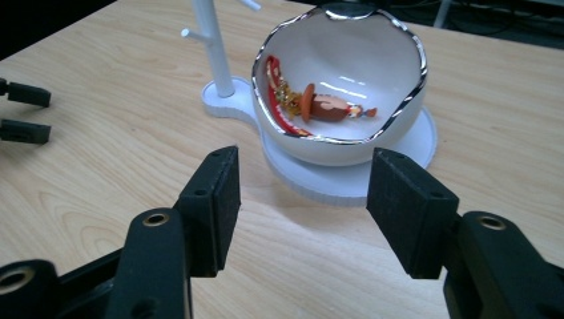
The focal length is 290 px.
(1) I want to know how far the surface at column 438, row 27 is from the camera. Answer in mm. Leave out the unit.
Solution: 1413
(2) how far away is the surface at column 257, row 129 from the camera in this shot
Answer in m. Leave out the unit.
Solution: 0.307
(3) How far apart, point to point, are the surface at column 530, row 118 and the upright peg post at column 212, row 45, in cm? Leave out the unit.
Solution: 32.8
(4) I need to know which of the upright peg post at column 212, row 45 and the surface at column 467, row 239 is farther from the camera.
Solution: upright peg post at column 212, row 45
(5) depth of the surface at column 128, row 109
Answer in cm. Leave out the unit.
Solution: 35.6
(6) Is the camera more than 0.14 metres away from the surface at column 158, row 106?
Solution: Yep
